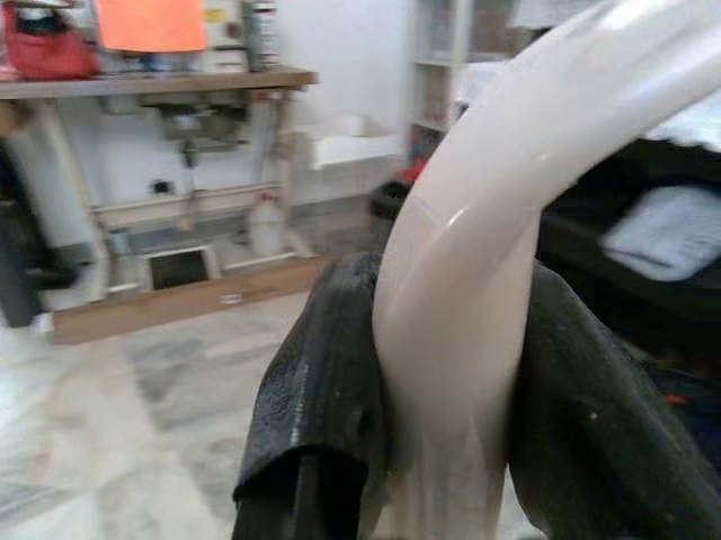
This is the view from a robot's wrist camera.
Q1. please estimate depth for the point at 661,89
A1. 0.070 meters.

Q2. What's the distance between the point at 661,89 and the point at 457,456?
A2. 0.064 meters.

Q3. Where along the depth axis is the point at 704,381, counting from the camera?
A3. 0.855 meters.

